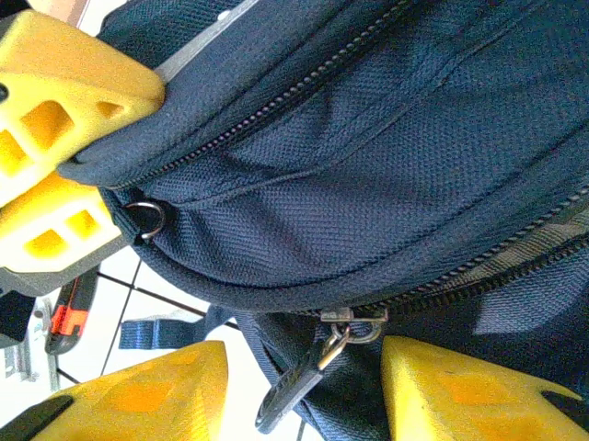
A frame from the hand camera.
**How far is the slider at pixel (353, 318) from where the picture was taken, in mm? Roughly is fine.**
Roughly 81mm.

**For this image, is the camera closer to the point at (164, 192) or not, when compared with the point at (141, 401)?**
No.

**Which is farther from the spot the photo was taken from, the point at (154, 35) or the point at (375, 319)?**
The point at (154, 35).

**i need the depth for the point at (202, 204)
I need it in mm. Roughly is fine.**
Roughly 93mm.

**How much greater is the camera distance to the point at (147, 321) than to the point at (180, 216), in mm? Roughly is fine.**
Roughly 219mm.

